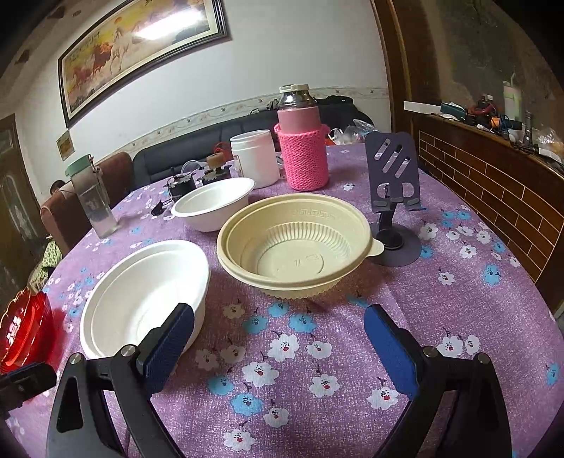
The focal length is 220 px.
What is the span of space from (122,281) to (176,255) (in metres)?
0.078

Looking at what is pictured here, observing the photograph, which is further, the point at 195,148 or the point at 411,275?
the point at 195,148

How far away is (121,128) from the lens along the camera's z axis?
4.449 ft

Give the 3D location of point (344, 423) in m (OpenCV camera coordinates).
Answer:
(0.044, 0.118, 0.101)

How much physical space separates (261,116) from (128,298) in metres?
1.455

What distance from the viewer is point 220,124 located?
1.358 meters

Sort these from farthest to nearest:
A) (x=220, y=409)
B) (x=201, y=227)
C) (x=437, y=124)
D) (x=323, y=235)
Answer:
(x=437, y=124)
(x=201, y=227)
(x=323, y=235)
(x=220, y=409)

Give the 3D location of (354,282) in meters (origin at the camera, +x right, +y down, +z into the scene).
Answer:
(0.073, 0.037, 0.198)

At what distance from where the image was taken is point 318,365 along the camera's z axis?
141mm

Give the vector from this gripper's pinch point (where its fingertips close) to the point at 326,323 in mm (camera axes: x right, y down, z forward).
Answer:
(39, 31, 41)

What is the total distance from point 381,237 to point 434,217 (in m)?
0.093

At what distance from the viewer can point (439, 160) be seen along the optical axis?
81.3 cm

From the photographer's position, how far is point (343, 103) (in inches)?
48.69

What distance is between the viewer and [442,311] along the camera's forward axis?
14.6 centimetres

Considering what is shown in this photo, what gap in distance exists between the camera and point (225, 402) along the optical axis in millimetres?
125

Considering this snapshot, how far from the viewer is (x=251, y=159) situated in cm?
38.1

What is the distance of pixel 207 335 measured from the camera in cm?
17.7

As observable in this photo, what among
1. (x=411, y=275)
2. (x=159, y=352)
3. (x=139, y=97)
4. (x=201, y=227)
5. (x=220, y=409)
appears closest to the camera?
(x=159, y=352)

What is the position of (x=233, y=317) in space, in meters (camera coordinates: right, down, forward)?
(-0.042, 0.069, 0.190)

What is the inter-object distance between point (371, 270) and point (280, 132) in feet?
0.876

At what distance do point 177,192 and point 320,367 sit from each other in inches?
15.86

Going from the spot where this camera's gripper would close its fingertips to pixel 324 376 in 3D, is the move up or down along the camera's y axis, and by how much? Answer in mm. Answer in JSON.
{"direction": "down", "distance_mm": 59}

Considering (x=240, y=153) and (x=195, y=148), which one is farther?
(x=195, y=148)

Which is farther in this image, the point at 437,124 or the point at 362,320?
the point at 437,124

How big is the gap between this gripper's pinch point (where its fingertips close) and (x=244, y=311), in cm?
7.7

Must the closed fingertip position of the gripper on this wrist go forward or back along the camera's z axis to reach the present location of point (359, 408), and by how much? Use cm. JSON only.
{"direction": "back", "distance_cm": 2.2}

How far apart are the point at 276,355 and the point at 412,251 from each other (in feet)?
0.597
